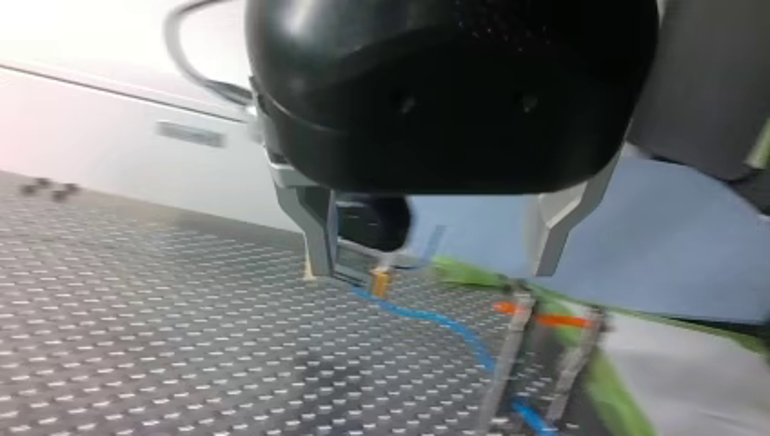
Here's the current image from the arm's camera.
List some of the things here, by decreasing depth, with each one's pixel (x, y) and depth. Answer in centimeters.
1. white drawer cabinet: [93, 138]; 104.3 cm
2. blue cable: [433, 244]; 77.1 cm
3. blue cable: [485, 360]; 48.1 cm

